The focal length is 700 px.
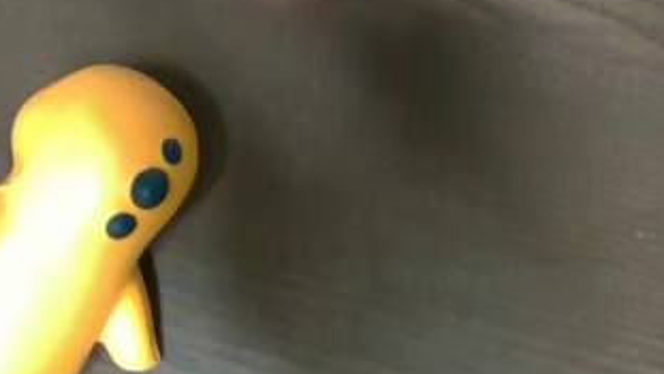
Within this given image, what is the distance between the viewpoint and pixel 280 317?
0.893 ft

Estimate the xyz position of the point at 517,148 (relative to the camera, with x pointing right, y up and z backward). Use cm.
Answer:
(7.9, 1.6, -29.5)

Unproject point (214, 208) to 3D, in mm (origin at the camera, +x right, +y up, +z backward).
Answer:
(-48, -9, -282)

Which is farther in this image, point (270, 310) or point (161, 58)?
point (161, 58)

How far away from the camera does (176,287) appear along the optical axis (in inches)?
10.74

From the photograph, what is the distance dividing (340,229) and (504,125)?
8.5 cm

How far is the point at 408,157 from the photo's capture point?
29.2 centimetres

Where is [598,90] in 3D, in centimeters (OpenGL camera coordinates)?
(11.7, 4.2, -30.4)

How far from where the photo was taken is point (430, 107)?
29.8 centimetres

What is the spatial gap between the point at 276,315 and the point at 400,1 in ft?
0.484

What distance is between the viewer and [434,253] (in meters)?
0.282

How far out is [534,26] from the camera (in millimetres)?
310

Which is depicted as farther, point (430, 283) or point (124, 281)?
point (430, 283)

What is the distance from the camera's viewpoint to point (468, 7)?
1.019 ft

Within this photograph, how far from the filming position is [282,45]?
0.301 m

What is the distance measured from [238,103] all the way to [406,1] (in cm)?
8.8

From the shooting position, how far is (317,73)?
0.980ft

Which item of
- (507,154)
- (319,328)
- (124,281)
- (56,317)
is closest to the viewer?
(56,317)

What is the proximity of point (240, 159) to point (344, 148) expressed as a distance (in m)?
0.044

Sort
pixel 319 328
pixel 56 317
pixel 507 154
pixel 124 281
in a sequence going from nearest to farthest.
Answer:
pixel 56 317 < pixel 124 281 < pixel 319 328 < pixel 507 154

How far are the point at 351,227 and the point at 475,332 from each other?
0.065 m

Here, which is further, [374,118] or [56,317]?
[374,118]

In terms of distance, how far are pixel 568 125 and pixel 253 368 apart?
168 millimetres
